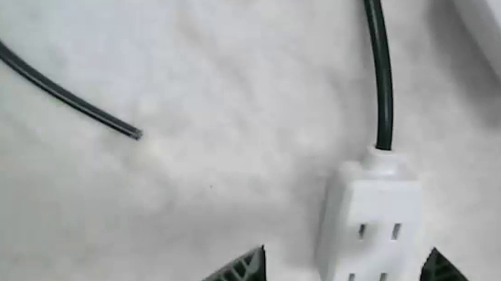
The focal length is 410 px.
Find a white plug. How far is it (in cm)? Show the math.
Position in the image: (372, 212)
Opposite edges: (324, 215), (415, 232)
Size in the image = sqrt((415 - 324)^2 + (232 - 215)^2) = 93 px
Actual size ≈ 3.1 cm
Distance = focal length * actual size / size in the image = 410 * 3.1 / 93 = 13.7 cm
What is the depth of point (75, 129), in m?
0.126
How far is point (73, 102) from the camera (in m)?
0.121
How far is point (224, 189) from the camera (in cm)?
13.8
